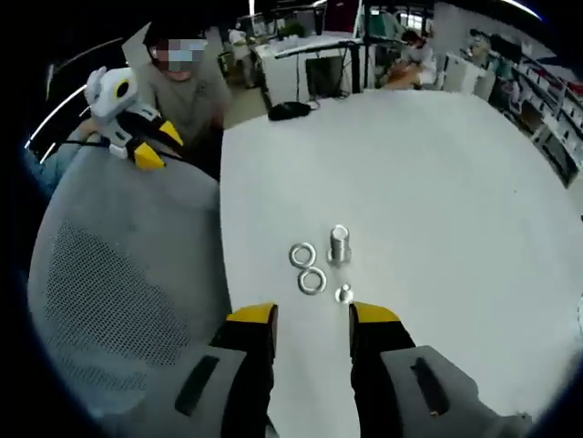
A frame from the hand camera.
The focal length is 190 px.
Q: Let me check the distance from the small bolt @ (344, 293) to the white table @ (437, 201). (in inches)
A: roughly 8 in
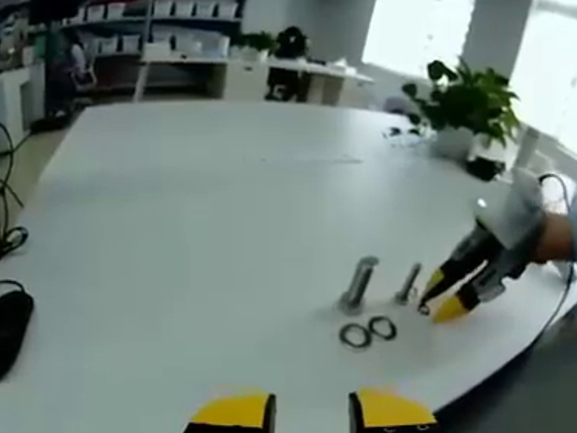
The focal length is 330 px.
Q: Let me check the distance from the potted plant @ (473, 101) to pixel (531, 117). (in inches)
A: roughly 83 in
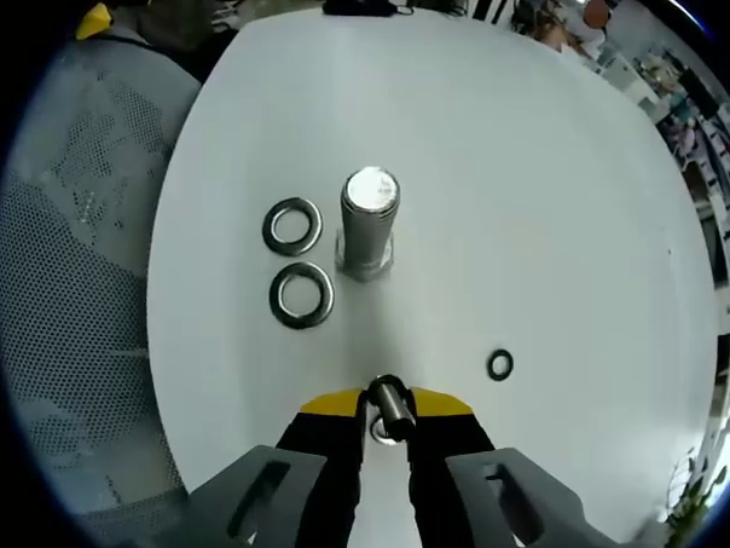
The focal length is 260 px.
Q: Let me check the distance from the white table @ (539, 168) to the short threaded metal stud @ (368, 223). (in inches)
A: roughly 7 in
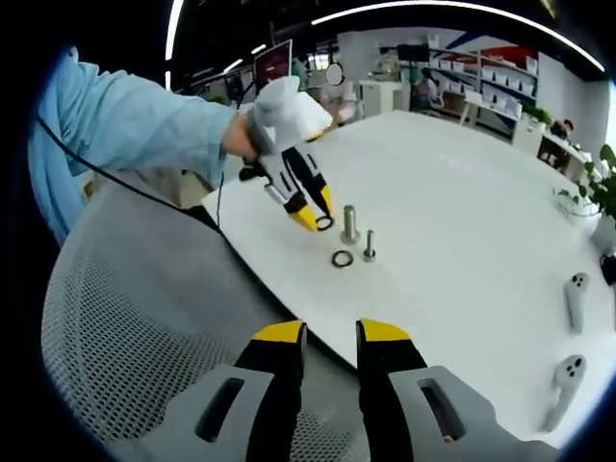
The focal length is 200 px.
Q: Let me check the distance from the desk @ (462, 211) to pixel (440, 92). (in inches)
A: roughly 196 in
